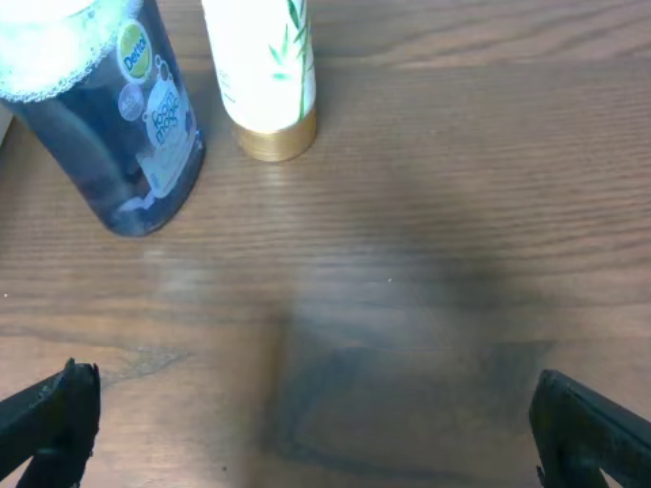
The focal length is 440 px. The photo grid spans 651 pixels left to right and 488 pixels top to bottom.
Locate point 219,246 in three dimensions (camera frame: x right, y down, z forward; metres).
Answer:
(-0.053, 0.001, 0.216)

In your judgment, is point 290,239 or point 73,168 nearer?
point 73,168

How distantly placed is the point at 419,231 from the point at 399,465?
105 mm

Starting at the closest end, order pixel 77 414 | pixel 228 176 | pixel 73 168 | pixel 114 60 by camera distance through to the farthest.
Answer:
pixel 77 414 < pixel 114 60 < pixel 73 168 < pixel 228 176

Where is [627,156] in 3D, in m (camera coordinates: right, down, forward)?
(0.161, -0.047, 0.238)

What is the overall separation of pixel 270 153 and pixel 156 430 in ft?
0.468

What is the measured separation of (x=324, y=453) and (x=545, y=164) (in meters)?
0.183

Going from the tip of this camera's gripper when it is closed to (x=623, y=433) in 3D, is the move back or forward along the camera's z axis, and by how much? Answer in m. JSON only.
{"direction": "back", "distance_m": 0.026}

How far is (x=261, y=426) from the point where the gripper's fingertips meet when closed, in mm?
91

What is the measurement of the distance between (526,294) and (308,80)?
142 mm

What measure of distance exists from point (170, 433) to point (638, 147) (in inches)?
10.76

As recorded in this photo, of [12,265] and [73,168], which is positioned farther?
[12,265]

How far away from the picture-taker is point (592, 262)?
0.679 ft

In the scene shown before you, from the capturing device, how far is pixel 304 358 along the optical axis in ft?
0.616

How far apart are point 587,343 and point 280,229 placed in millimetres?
146

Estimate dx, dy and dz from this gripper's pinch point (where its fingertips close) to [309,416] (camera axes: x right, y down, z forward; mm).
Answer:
(-3, 35, 81)

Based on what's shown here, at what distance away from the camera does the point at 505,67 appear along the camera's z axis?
27.7 cm

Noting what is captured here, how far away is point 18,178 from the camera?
0.242 m

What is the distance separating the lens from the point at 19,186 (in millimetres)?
238

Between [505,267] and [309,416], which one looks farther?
[505,267]

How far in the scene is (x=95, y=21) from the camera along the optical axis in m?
0.148

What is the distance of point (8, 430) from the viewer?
0.222 ft

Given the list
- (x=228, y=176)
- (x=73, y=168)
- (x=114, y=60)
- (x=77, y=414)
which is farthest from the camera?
(x=228, y=176)

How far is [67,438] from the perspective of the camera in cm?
8.4

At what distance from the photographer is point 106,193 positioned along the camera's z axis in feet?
0.628

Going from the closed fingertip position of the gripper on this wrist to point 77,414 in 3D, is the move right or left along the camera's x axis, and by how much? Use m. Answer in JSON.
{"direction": "left", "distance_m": 0.047}

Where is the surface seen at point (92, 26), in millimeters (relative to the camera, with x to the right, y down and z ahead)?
(-80, -75, 148)
